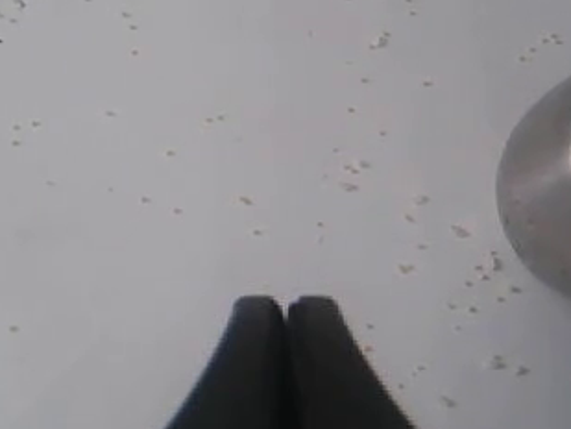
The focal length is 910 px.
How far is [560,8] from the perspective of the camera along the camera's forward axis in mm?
351

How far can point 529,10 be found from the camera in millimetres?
350

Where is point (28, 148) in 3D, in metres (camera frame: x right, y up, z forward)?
(-0.090, 0.023, 0.317)

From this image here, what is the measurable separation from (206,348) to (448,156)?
11.0 cm

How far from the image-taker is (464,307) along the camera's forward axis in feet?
1.038

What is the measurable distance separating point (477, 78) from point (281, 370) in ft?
0.863

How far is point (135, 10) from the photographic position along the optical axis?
1.098ft

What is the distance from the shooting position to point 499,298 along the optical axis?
0.318 meters

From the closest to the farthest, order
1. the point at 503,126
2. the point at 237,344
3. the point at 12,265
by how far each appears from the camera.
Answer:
the point at 237,344 < the point at 12,265 < the point at 503,126

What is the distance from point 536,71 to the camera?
0.343 m

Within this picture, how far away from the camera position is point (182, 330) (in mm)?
305

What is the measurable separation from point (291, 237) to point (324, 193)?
0.066 ft

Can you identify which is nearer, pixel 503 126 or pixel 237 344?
pixel 237 344

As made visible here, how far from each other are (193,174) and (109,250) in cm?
3.9

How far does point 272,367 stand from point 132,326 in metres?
0.213

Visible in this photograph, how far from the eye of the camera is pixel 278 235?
31.7 centimetres

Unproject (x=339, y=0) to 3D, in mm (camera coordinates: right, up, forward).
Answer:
(21, 82, 344)

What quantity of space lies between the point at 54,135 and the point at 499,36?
6.73 inches

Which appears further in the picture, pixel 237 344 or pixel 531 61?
pixel 531 61

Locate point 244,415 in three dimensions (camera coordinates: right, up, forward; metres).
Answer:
(-0.004, -0.019, 0.088)

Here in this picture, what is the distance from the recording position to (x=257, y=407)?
3.54 inches

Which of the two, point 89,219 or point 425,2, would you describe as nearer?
point 89,219

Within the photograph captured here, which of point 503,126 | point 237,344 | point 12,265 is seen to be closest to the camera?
point 237,344
